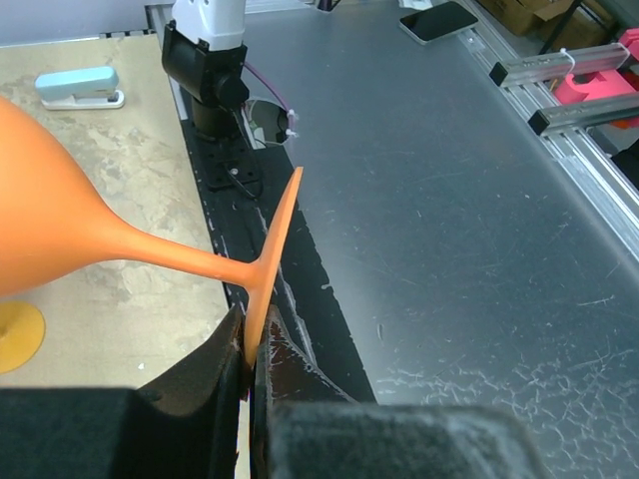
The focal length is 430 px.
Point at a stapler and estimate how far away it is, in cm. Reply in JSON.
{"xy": [81, 89], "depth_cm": 55.9}
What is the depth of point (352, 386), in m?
0.42
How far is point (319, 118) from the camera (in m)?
0.61
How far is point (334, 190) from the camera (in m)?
0.55
